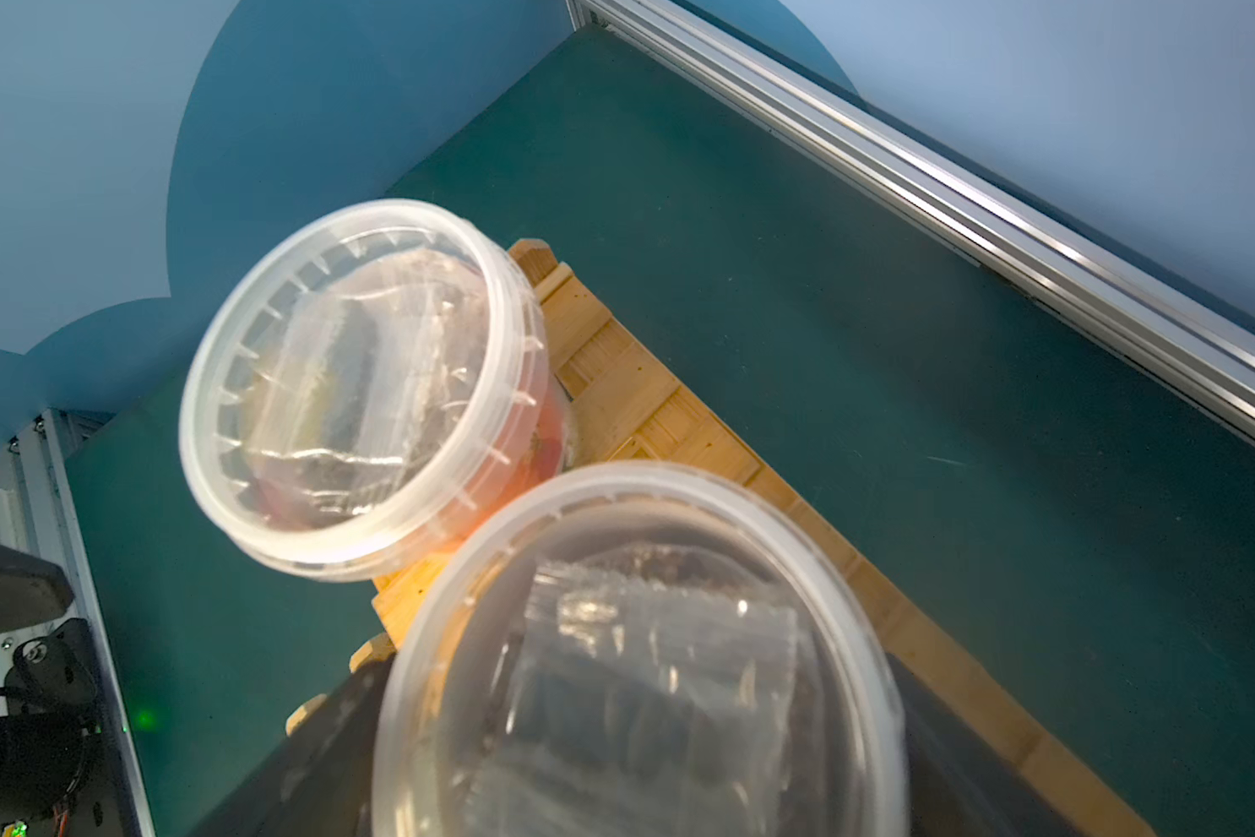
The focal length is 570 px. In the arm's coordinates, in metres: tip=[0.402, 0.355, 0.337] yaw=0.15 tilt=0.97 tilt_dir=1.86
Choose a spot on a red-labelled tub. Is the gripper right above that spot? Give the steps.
Red-labelled tub: at (358, 388)
Spot straight below the gripper: (719, 699)
Offset right in the image: about -0.046 m
Offset up in the image: about 0.046 m
Image right, in the arm's axes = (cos(yaw), sin(yaw)) = (cos(0.15), sin(0.15)) = (0.989, 0.149)
Image up, in the arm's axes = (-sin(yaw), cos(yaw)) = (-0.149, 0.989)
Move = offset right * image right + offset up * image up = -0.046 * (0.989, 0.149) + 0.046 * (-0.149, 0.989) = (-0.052, 0.039) m
Goal = tip + move = (0.402, 0.355) + (-0.052, 0.039) = (0.350, 0.394) m
Distance to move = sqrt((-0.052)^2 + 0.039^2) = 0.065 m
Lined up (within 0.02 m)? 0.065 >= 0.02, so no
